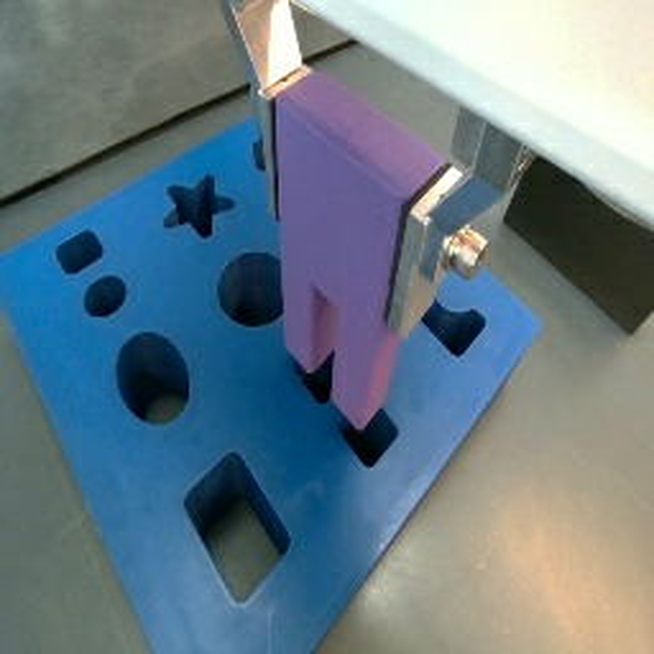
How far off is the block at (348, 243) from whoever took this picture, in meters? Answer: 0.134m
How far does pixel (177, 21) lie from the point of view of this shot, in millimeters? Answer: 363mm
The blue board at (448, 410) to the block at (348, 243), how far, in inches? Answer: 4.0in
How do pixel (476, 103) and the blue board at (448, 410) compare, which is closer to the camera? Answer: pixel (476, 103)
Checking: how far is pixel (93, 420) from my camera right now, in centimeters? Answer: 18.6cm
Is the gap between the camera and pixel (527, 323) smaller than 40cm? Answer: yes
